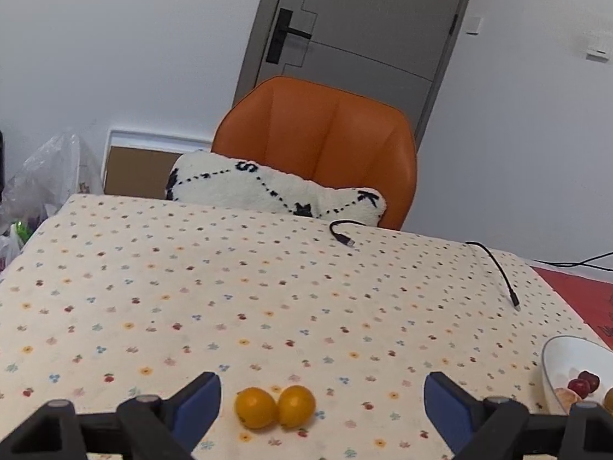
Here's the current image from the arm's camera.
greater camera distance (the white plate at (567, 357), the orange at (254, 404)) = the white plate
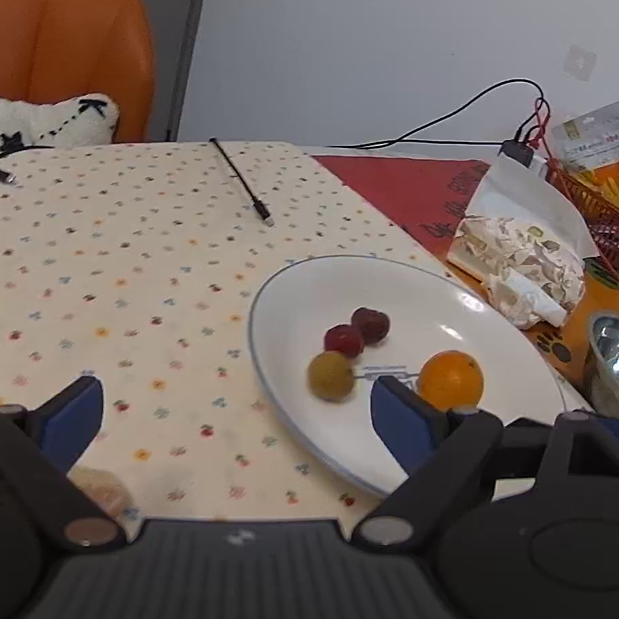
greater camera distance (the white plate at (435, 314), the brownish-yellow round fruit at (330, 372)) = the white plate
